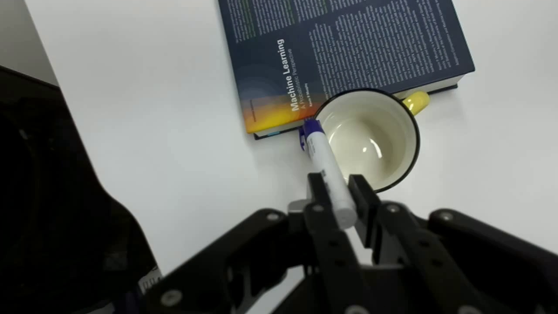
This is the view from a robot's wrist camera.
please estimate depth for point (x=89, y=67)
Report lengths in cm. 45.6
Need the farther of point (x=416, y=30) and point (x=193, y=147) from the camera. point (x=193, y=147)
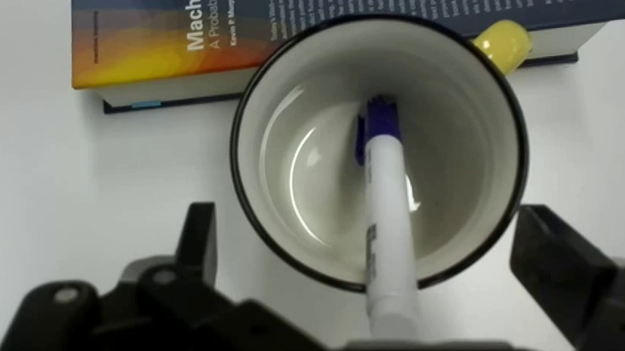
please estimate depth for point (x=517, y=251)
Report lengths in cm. 16.5
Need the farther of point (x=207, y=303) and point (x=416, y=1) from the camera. point (x=416, y=1)
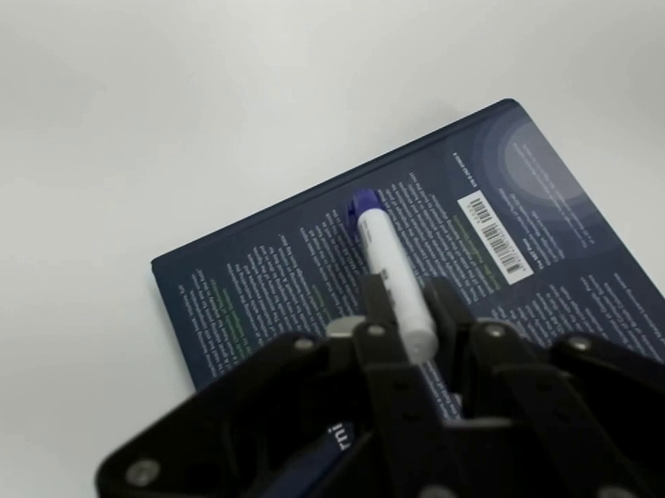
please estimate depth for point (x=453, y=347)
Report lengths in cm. 14.2
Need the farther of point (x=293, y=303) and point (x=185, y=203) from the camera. point (x=185, y=203)
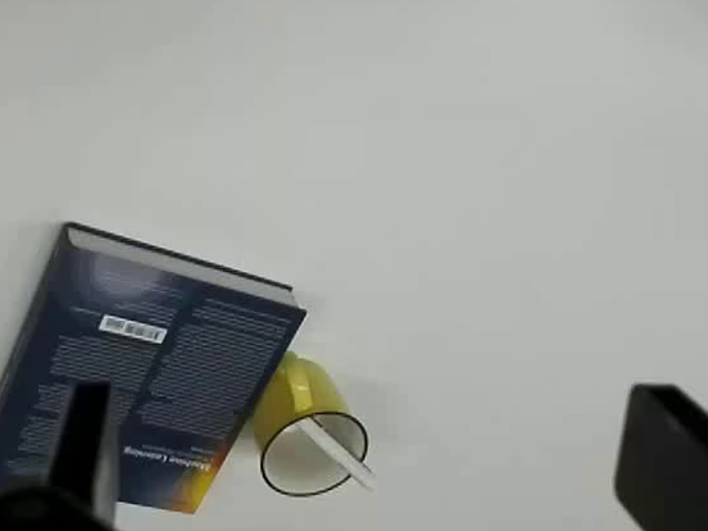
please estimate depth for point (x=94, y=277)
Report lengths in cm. 69.1
